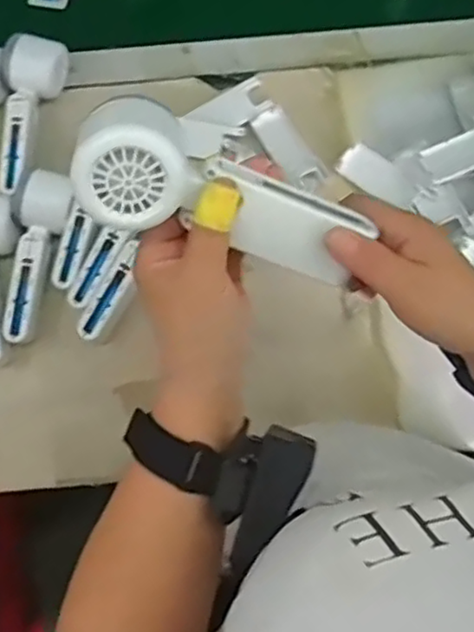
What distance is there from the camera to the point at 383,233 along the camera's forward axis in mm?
373

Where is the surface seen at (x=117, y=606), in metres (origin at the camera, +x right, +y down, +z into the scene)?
(-0.064, 0.152, 0.367)

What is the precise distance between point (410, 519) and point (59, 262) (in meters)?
0.418

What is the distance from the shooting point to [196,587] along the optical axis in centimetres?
36.3

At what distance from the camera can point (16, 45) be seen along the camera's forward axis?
0.611 m

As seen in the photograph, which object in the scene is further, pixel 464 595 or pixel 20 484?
pixel 20 484

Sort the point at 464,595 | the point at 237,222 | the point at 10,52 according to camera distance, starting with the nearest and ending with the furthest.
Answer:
the point at 464,595 < the point at 237,222 < the point at 10,52

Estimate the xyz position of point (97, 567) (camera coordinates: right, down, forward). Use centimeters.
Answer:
(-7.8, 13.8, 38.1)

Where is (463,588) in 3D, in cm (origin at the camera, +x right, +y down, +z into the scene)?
(8.3, 10.0, 26.8)

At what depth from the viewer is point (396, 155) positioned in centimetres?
66.0

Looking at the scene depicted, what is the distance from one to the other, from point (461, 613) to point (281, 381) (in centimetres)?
39.9

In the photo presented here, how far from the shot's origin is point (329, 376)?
64.7cm

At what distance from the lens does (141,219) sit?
0.333 m

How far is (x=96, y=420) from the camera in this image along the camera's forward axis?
0.644 meters

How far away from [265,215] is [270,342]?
0.979 ft

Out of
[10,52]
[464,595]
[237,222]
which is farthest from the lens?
[10,52]

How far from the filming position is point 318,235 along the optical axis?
14.18 inches

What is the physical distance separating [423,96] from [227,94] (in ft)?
0.663

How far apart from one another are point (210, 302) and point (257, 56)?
0.421m

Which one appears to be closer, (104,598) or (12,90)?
(104,598)

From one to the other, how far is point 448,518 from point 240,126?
0.463m

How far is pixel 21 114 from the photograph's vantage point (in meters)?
0.622

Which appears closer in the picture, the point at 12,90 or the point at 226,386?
the point at 226,386
